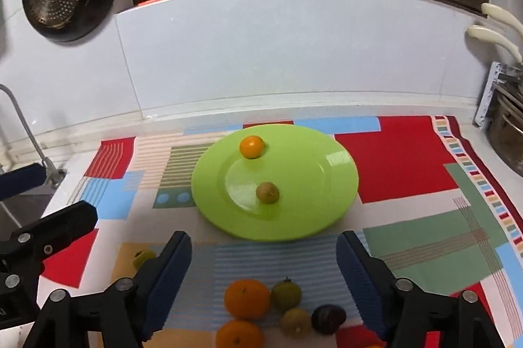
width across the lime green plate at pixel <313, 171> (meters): 0.21
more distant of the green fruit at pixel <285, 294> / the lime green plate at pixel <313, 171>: lime green plate
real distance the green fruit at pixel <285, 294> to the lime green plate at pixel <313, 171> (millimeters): 179
